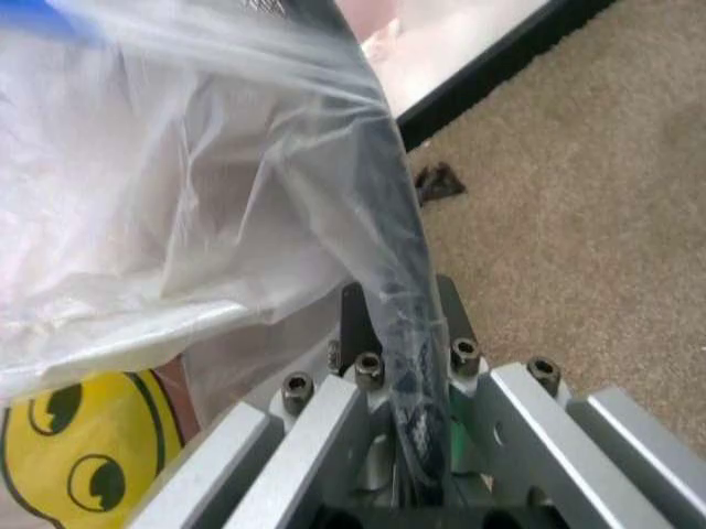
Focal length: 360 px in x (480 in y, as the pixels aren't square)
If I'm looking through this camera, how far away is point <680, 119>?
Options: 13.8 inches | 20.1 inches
13.8 inches
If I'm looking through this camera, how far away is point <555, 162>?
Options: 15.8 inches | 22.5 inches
15.8 inches
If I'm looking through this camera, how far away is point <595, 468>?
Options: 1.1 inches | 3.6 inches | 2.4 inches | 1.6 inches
2.4 inches
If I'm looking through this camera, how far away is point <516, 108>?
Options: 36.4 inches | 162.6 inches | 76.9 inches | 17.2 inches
17.2 inches
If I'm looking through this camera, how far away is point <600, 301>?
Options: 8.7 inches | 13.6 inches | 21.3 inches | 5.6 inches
13.6 inches
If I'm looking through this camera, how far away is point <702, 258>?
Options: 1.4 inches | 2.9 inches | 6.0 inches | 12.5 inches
12.5 inches
